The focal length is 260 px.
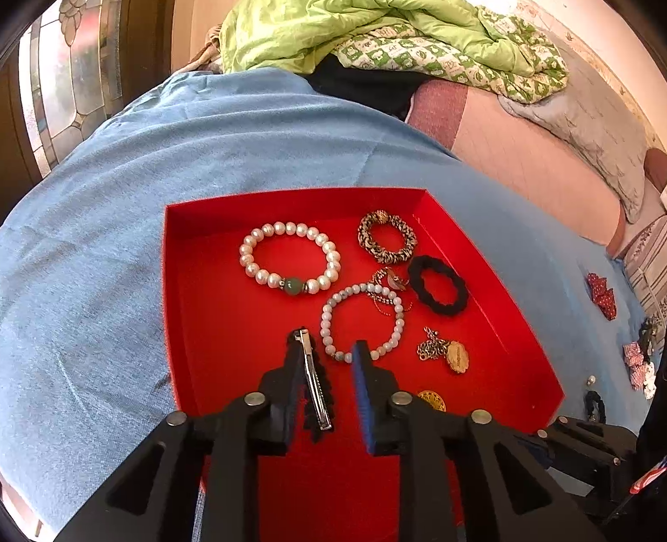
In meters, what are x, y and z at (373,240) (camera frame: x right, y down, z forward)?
(0.033, -0.024, 0.209)

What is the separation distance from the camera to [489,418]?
0.204 feet

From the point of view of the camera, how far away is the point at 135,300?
0.447 ft

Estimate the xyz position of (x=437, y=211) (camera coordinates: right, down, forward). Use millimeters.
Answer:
(101, -58, 235)

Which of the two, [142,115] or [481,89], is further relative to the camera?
[481,89]

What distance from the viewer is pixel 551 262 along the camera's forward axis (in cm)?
31.1

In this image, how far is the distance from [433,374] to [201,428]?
5.71 inches

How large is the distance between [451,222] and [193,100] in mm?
467

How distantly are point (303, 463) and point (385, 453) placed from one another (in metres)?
0.069

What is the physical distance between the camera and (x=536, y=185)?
18.26 inches

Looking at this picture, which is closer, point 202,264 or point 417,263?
point 202,264

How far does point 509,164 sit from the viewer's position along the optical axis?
460 mm

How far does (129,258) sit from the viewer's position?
6.01 inches

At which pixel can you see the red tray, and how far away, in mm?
(190, 319), 139 mm

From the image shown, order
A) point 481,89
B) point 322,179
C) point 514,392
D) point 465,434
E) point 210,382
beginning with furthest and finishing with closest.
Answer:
point 481,89
point 322,179
point 514,392
point 210,382
point 465,434

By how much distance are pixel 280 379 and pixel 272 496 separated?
7.2cm

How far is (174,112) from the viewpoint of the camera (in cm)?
29.6

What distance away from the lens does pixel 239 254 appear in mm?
177
